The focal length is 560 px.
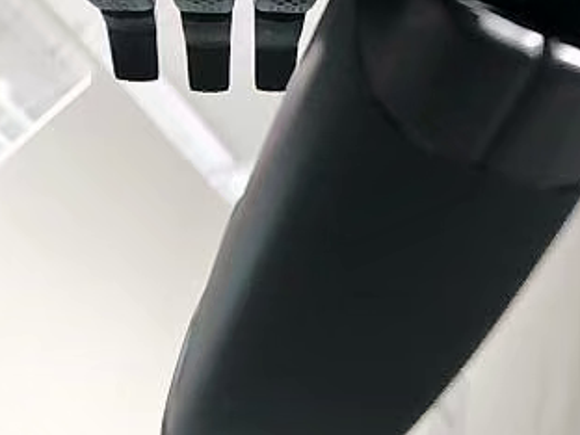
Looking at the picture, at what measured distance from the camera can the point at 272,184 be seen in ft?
0.24

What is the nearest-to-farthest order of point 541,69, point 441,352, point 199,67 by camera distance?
point 541,69
point 441,352
point 199,67

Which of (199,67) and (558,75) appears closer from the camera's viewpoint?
(558,75)

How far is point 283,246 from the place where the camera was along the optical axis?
73 millimetres

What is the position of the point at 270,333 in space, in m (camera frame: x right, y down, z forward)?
(-0.003, 0.016, 0.083)

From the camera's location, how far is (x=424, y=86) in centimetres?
5.7

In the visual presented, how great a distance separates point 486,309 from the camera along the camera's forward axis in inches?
3.02

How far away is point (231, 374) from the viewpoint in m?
0.09

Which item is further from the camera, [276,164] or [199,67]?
[199,67]

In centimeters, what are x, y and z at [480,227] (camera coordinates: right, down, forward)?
(2.2, 0.1, 6.6)

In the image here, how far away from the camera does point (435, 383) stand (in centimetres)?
8.9

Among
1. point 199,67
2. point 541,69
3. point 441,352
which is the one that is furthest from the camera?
point 199,67

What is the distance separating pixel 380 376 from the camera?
0.09 metres

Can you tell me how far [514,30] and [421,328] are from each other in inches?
1.62

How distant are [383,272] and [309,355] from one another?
20 millimetres

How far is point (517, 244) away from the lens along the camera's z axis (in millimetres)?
69

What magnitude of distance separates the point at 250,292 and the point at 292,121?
0.03m

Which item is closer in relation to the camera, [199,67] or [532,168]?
[532,168]

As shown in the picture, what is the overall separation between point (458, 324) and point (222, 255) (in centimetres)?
3.6

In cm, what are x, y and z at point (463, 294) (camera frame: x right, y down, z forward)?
(2.2, 0.9, 7.4)

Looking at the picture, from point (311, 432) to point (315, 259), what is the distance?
1.55 inches

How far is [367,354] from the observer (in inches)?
3.27
